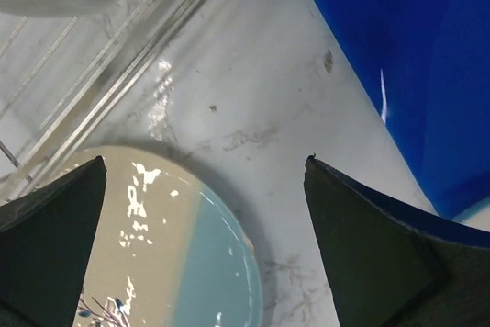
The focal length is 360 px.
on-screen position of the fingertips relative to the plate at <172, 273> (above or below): above
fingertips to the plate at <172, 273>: 16.1 centimeters
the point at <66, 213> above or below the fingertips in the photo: below
